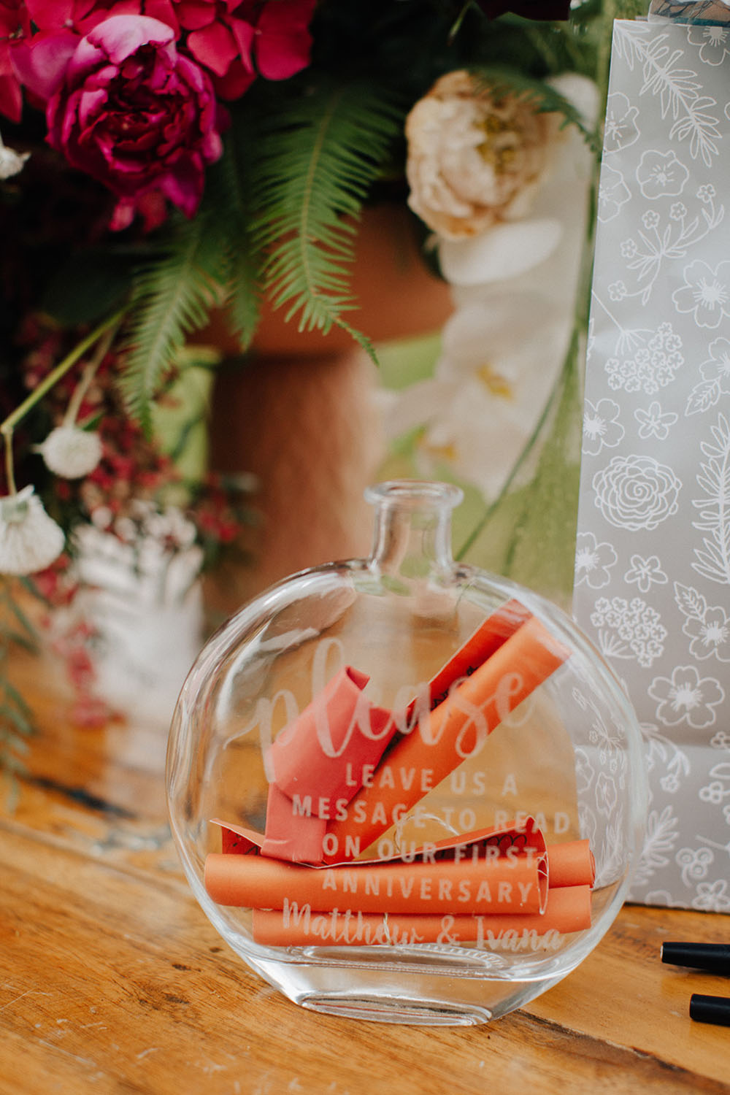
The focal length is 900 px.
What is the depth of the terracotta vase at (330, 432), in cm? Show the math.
Endpoints: (367, 207), (226, 614)
Physical size ≈ 30.9 cm
Size in pixels = sqrt((367 - 226)^2 + (614 - 207)^2) = 431 px
Depth = focal length * physical size / size in pixels = 900 * 30.9 / 431 = 64.5 cm
